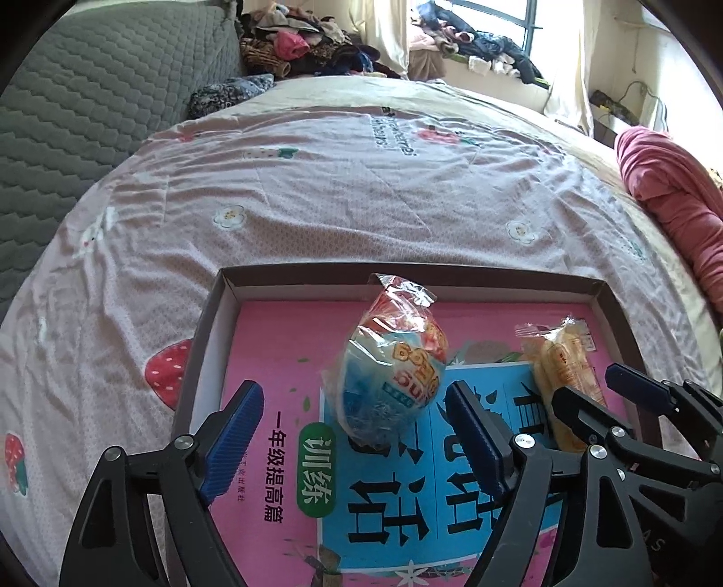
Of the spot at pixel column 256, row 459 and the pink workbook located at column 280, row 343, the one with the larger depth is the pink workbook located at column 280, row 343.
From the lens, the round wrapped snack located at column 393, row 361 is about 11.0cm away.
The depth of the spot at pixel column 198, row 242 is 21.2cm.
